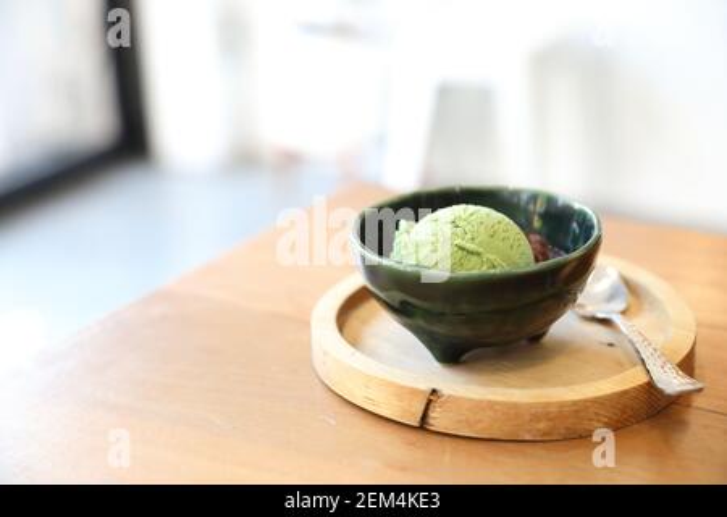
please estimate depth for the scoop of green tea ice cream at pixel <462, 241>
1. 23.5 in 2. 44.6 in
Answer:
1.
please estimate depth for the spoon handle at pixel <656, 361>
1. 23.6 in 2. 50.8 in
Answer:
1.
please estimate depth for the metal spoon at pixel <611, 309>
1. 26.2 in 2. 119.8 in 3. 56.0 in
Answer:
1.
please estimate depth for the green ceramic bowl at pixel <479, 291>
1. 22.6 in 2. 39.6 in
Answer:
1.
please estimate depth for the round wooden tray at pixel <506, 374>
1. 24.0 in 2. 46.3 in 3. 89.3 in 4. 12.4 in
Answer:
1.
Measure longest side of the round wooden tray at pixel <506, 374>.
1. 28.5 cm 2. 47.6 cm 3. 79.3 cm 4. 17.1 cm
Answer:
4.
